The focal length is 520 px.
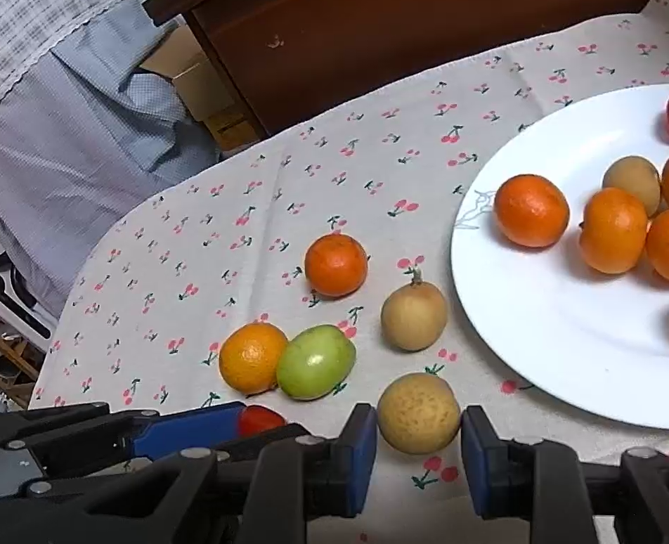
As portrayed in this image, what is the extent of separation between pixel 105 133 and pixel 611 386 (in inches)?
25.15

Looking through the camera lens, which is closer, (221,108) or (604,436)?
(604,436)

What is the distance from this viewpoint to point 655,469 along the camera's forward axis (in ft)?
0.24

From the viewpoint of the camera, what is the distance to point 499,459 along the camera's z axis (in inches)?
3.90

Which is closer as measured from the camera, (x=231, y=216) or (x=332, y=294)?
(x=332, y=294)

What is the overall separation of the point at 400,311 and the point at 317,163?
0.19 metres

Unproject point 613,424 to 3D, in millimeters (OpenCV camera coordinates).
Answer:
(92, 51, 152)

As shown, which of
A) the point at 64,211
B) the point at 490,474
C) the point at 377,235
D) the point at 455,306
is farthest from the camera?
the point at 64,211

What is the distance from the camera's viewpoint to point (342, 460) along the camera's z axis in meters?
0.10

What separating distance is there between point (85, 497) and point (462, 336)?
17.1cm

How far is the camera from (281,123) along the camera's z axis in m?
0.50

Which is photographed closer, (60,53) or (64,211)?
(60,53)

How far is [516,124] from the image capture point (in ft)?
0.98

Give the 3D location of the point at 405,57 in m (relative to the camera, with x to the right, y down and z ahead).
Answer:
(0.056, -0.186, 0.425)

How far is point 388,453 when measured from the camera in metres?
0.20

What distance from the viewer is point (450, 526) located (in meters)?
0.16

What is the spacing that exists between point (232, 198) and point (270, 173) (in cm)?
3.5

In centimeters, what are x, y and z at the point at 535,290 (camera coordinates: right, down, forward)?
(8.1, 0.7, 20.1)

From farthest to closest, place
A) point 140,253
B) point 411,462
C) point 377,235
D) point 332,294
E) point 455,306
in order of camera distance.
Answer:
point 140,253, point 377,235, point 332,294, point 455,306, point 411,462

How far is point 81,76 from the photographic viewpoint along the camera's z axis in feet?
1.93

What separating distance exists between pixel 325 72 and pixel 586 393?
382mm

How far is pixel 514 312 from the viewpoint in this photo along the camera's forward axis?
0.20 metres
